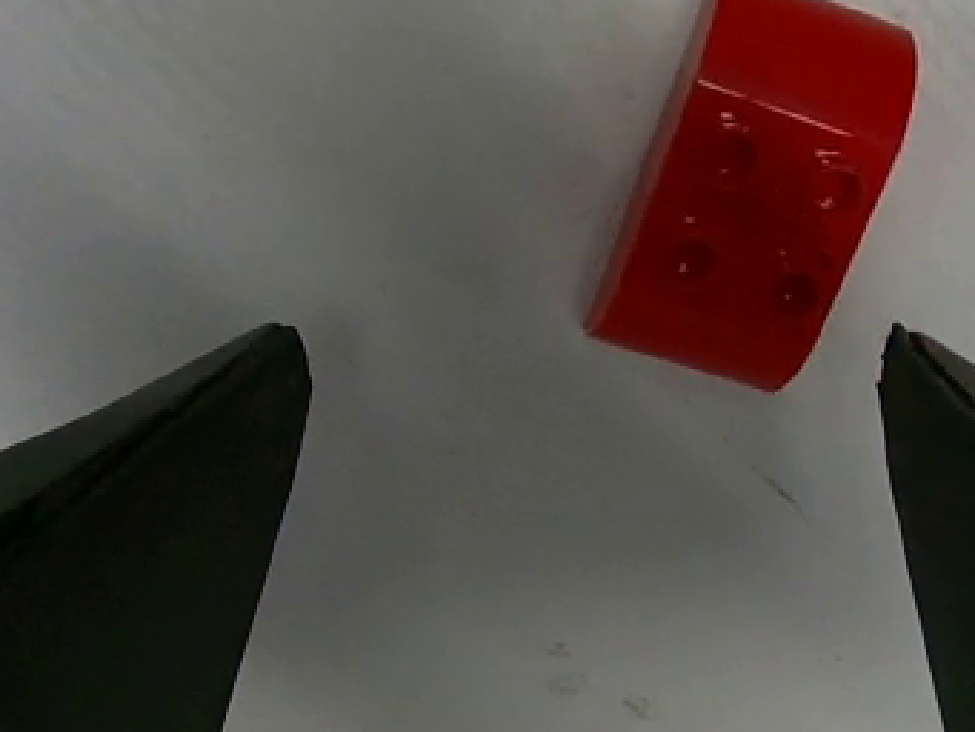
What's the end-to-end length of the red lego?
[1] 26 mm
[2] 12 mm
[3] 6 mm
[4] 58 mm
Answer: 4
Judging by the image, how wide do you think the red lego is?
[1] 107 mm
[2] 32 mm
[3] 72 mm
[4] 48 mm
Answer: 2
